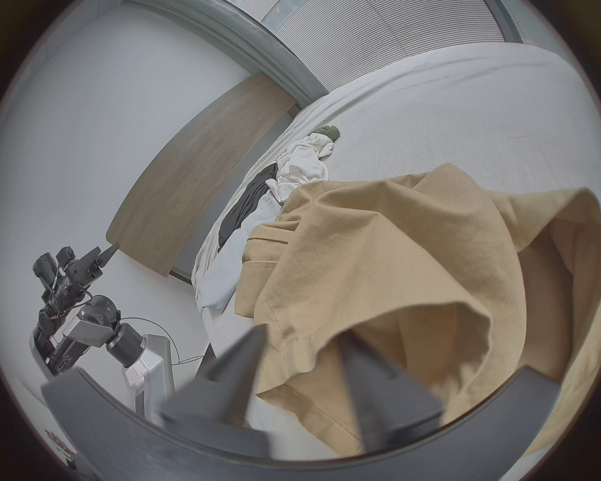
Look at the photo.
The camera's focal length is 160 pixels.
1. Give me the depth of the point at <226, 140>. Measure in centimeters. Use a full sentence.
Measured from the camera, the point at <226, 140> is 80.4 cm away.
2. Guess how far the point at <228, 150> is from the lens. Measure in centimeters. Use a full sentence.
The distance from the camera to the point at <228, 150> is 81.5 cm.
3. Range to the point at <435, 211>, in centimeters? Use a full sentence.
Measured from the camera, the point at <435, 211> is 6.4 cm away.
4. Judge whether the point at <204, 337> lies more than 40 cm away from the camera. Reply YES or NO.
YES
